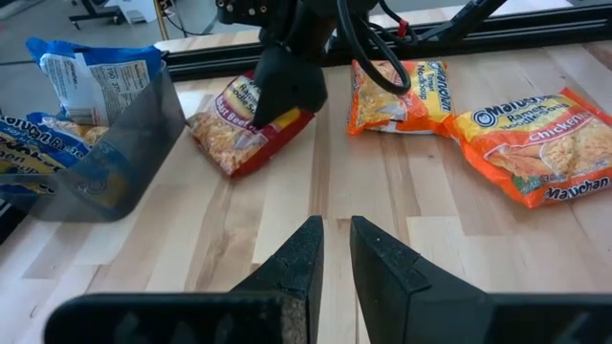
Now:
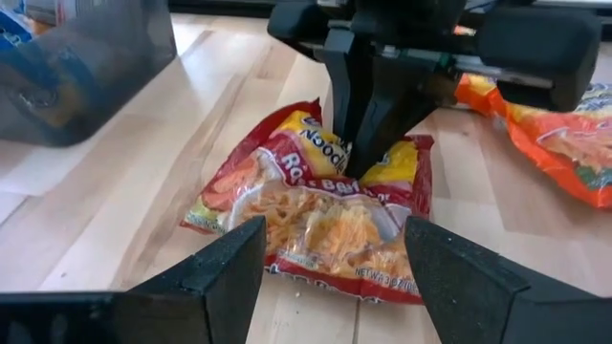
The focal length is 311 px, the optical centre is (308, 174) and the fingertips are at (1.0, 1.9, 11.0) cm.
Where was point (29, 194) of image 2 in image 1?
[100, 264]
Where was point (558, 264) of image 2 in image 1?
[507, 257]
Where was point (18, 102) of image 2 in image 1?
[78, 193]
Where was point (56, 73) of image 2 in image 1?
[102, 165]
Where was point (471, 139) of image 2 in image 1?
[436, 160]
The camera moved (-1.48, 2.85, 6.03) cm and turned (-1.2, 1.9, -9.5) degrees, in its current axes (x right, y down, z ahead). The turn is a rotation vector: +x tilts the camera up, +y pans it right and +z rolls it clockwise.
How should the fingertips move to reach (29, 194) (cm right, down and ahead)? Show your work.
Same point in image 1: (100, 264)
Lens distortion: small
With the camera's turn undone = (100, 264) rotated by (1.2, -1.9, 9.5) degrees = (74, 222)
Parallax in x = 74 − 29 = 45 px
Pixels from centre = 74 − 308 = -234 px
Depth = (focal length × move right − pixels from centre × move ahead) ÷ parallax = (311 × (-1.48) − (-234) × 6.03) ÷ 45 = (-460.28 − (-1411.02)) ÷ 45 = 950.74 ÷ 45 = 21.1 cm
Right of the camera ≈ -19.3 cm
Down from the camera ≈ 1.4 cm
From the fingertips = (right, down, depth) − fingertips = (-19.3, 1.4, 21.1) − (1.0, 1.9, 11.0) = (-20.3, -0.5, 10.1) cm
Between the fingers? no
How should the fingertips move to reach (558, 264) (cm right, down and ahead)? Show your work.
Same point in image 1: (507, 257)
Lens distortion: small
With the camera's turn undone = (507, 257) rotated by (1.2, -1.9, 9.5) degrees = (476, 279)
Parallax in x = 476 − 558 = -82 px
Pixels from centre = 476 − 308 = 168 px
Depth = (focal length × move right − pixels from centre × move ahead) ÷ parallax = (311 × (-1.48) − 168 × 6.03) ÷ (-82) = (-460.28 − 1013.04) ÷ (-82) = -1473.32 ÷ (-82) = 18.0 cm
Right of the camera ≈ 14.7 cm
Down from the camera ≈ 5.2 cm
From the fingertips = (right, down, depth) − fingertips = (14.7, 5.2, 18.0) − (1.0, 1.9, 11.0) = (13.7, 3.3, 7.0) cm
Between the fingers? no
